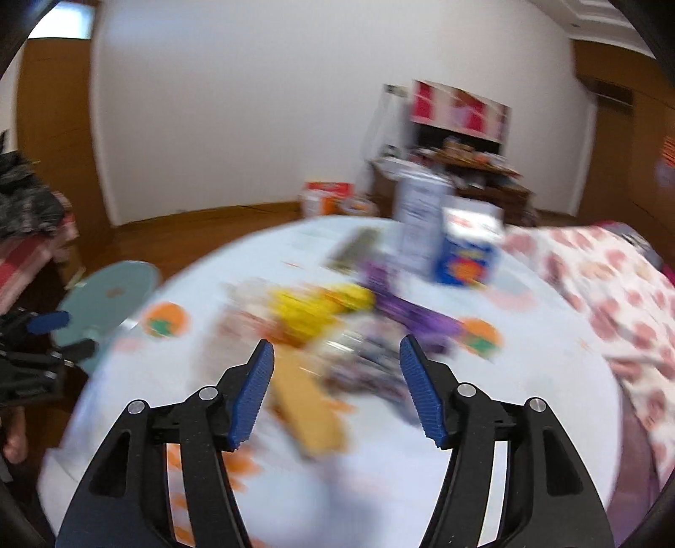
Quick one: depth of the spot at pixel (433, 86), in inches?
57
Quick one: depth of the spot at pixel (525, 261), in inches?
26
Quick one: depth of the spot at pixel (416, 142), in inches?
69
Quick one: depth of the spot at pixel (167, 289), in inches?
11
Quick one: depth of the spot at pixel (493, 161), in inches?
65
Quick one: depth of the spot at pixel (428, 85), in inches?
57
